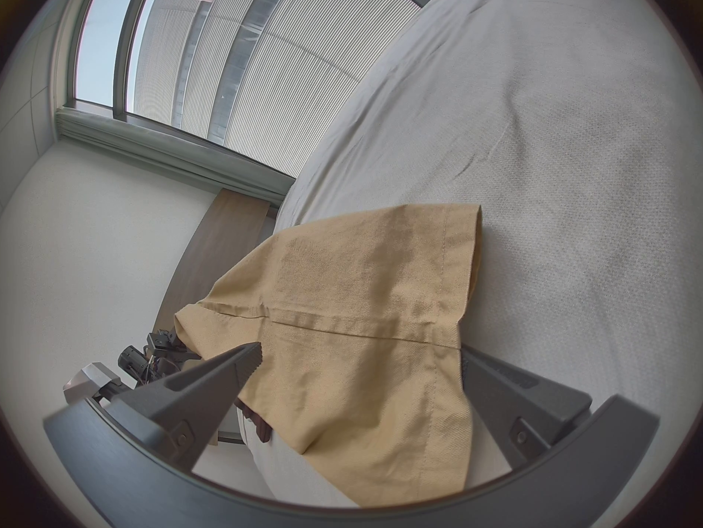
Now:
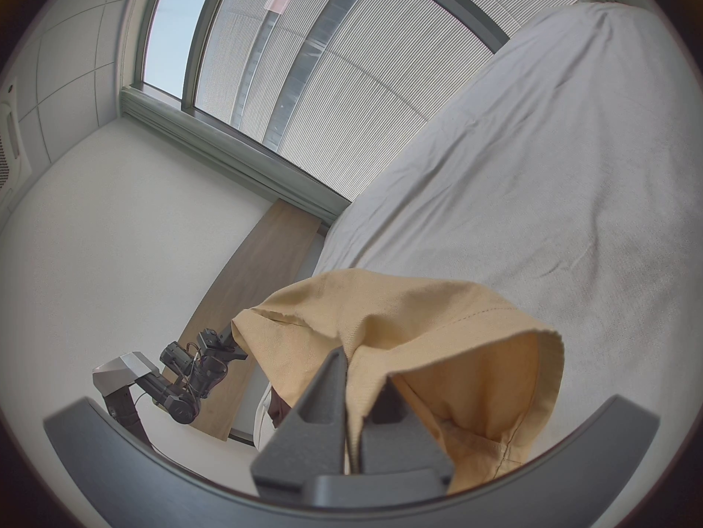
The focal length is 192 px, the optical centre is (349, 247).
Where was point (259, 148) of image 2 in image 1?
[197, 140]
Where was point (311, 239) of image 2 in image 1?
[261, 223]
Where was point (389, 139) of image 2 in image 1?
[324, 108]
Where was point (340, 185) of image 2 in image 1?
[283, 163]
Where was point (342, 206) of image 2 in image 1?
[288, 184]
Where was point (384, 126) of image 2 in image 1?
[318, 95]
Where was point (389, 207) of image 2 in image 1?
[322, 170]
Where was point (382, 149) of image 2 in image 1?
[319, 119]
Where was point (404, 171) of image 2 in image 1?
[336, 133]
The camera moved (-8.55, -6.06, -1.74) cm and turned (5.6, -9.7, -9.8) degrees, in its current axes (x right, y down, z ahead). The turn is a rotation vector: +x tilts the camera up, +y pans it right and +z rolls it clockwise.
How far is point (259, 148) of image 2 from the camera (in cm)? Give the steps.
Match in image 1: (197, 140)
Lens distortion: too large to triangulate
Depth by eye ≈ 126.2 cm
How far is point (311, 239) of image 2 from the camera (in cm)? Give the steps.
Match in image 1: (261, 223)
Lens distortion: small
Without the rotation = (261, 223) rotated by (-5.6, 9.7, 9.8) degrees = (302, 232)
Shift in x = 302 - 311 = -9 px, too small to triangulate
Depth by eye ≈ 137.7 cm
